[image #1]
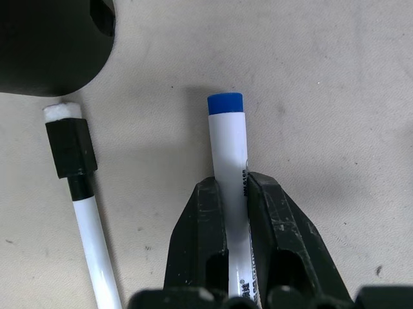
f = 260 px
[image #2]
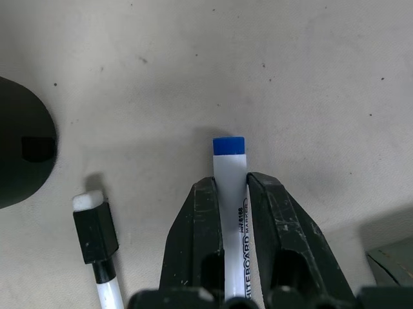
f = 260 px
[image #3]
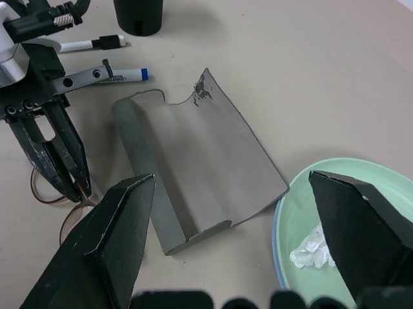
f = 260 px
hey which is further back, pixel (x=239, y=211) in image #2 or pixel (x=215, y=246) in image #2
Pixel (x=239, y=211) in image #2.
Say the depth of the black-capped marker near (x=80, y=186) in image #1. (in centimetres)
Approximately 10.8 centimeters.
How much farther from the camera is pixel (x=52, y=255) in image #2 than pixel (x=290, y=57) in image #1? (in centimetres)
2.1 centimeters.
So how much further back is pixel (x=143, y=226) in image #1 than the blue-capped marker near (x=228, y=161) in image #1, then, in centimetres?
Approximately 2.8 centimeters.
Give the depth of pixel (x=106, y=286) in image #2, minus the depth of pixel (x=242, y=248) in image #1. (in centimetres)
2.1 centimeters.
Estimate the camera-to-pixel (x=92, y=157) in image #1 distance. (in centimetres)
Approximately 11.1 centimeters.
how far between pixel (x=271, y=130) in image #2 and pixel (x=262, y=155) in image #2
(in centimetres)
Approximately 1.1 centimeters.
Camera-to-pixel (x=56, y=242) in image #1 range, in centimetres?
Approximately 12.8 centimeters.
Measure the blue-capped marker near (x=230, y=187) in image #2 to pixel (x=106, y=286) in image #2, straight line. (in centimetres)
Approximately 7.6 centimeters.
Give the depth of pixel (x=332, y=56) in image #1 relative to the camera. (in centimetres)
Approximately 10.3 centimeters.
